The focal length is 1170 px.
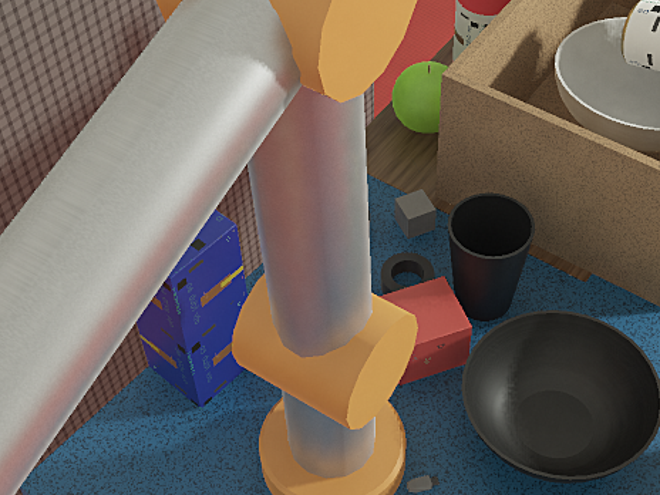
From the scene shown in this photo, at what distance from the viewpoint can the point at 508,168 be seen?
3.675ft

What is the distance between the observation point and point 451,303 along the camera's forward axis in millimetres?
1060

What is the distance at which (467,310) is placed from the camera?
3.655 ft

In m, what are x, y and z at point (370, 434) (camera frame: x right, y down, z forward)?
(0.033, 0.154, 0.966)

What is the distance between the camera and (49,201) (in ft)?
1.724

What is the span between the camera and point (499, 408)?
41.25 inches

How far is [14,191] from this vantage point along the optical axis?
1.349 metres

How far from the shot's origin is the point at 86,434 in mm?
1056

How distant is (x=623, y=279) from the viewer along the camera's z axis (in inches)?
44.38

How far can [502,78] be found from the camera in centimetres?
120.3
